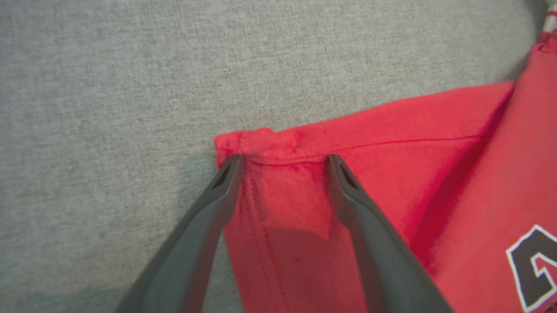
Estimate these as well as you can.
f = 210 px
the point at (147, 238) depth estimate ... 8.5 cm
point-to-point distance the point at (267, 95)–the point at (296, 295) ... 9.1 cm
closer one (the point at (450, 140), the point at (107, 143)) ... The point at (107, 143)
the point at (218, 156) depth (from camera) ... 9.2 cm
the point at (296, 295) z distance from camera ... 9.1 cm
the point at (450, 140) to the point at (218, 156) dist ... 12.2 cm
